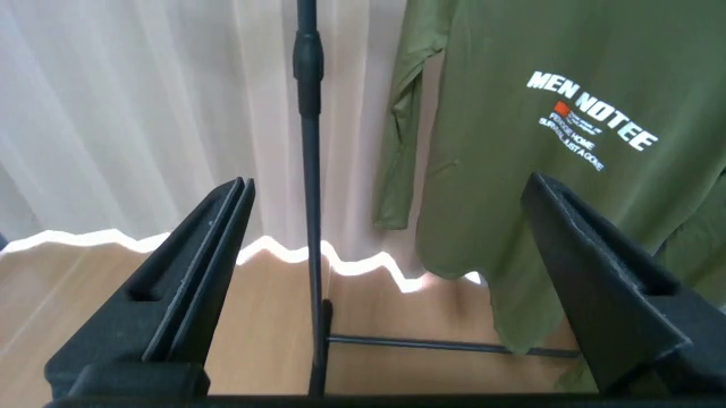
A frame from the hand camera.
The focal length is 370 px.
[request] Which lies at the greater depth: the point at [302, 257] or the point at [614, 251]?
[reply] My answer is the point at [302, 257].
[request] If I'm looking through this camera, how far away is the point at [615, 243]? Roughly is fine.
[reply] Its depth is about 10 cm.
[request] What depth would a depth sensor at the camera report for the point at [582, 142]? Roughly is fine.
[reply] The point at [582, 142] sits about 39 cm away.
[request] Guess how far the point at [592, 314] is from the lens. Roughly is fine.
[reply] The camera is 11 cm from the point at [592, 314].
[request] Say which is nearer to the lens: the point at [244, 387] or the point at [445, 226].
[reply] Looks like the point at [445, 226].
